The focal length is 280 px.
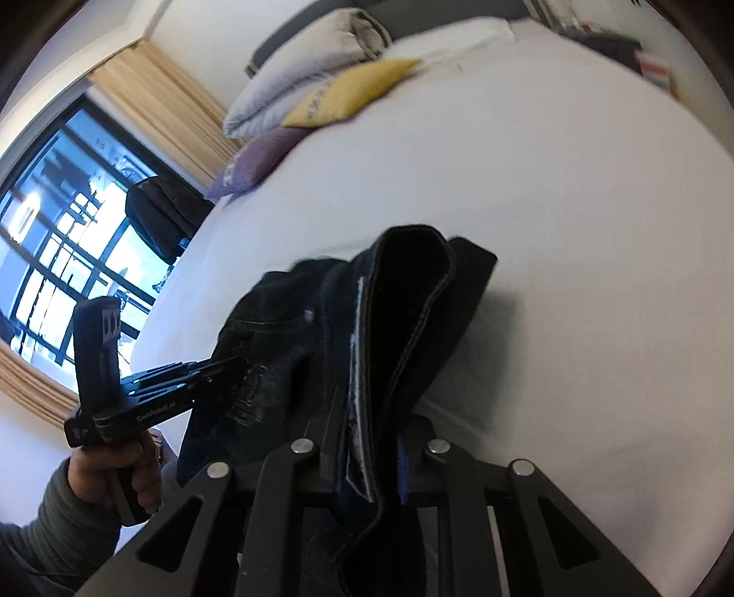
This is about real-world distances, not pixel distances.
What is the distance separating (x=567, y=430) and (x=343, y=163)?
585 mm

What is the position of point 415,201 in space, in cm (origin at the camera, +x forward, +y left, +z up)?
(32.3, -6.3, 14.2)

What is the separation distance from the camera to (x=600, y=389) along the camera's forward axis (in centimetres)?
12.1

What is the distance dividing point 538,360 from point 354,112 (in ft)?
2.909

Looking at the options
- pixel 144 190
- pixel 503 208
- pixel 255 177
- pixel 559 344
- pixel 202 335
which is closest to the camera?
pixel 559 344

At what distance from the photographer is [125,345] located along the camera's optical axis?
6.610ft

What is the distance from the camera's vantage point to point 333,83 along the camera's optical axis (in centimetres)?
74.0

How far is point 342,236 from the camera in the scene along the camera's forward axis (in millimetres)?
372

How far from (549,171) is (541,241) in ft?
0.364

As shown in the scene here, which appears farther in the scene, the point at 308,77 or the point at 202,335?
the point at 308,77

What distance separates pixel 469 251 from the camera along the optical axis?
0.503 feet

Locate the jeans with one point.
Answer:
(413, 312)

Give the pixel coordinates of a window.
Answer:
(55,256)

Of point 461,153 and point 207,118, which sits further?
point 207,118

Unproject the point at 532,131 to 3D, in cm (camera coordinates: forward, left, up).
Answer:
(27.4, -23.1, 25.5)

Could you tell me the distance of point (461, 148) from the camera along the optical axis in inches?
13.22

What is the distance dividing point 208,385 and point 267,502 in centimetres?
19.0

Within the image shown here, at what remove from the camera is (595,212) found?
177 millimetres

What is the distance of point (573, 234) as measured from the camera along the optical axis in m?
0.183
